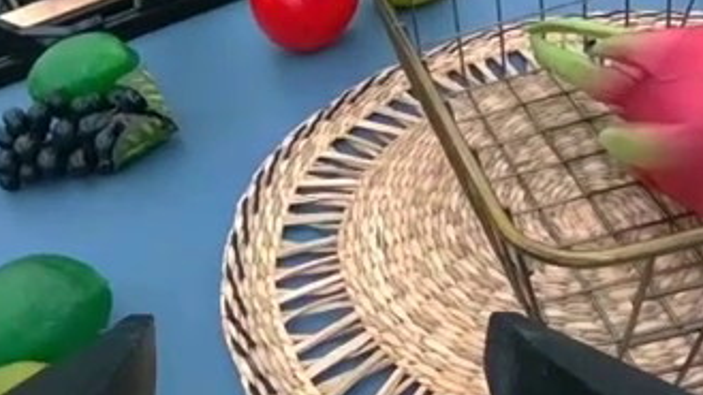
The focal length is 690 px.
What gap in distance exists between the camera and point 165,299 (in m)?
0.37

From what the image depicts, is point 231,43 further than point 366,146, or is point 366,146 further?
point 231,43

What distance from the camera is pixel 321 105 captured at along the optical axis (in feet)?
1.55

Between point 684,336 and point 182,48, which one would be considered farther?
point 182,48

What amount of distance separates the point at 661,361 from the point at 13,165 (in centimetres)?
40.3

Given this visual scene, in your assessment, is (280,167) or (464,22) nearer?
(280,167)

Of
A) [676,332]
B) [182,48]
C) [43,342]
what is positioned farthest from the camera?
[182,48]

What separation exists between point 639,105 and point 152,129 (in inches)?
11.49

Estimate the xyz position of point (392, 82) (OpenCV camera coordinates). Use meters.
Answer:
(0.025, -0.077, 0.472)

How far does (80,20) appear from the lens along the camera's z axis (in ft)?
2.08

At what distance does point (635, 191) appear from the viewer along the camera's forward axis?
0.36 metres

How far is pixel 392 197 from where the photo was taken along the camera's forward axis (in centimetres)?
38.8

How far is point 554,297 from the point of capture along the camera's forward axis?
0.32 metres

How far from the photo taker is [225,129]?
0.48 m

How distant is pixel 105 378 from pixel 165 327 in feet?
0.94

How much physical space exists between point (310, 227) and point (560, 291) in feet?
0.44

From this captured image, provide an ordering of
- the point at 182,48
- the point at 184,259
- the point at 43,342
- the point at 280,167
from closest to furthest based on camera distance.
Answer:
the point at 43,342
the point at 184,259
the point at 280,167
the point at 182,48

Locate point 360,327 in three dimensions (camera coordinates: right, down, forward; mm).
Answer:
(3, 61, 327)

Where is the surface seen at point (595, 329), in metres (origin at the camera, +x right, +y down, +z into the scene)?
(0.100, 0.055, 0.302)

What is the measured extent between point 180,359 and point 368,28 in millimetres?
305

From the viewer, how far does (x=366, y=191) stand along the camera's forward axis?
397 millimetres

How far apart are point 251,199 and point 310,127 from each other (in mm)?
72

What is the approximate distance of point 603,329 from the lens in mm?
302
